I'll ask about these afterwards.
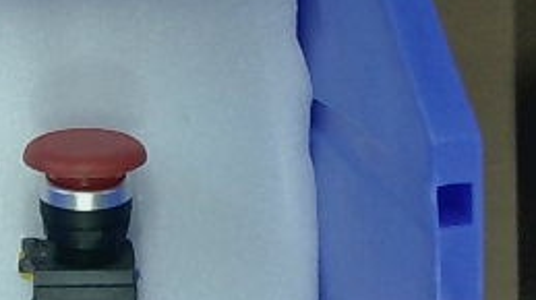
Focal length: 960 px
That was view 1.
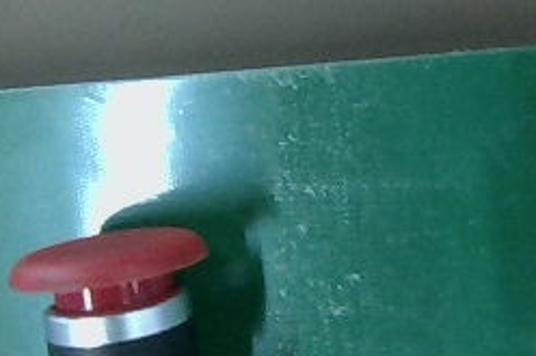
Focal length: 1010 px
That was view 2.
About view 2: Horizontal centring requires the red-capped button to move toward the right.
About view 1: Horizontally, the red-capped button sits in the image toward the left.
